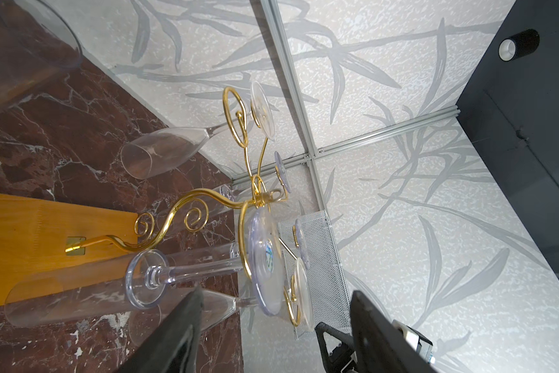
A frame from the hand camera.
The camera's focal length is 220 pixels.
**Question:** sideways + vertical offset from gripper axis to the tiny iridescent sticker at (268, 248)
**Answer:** Left: 0.3cm, down: 3.0cm.

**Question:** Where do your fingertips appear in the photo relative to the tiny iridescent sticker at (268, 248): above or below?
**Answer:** Below.

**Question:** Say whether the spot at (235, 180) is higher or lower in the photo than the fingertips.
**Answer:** Higher.

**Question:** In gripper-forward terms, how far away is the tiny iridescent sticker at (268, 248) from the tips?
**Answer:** 6.4cm.

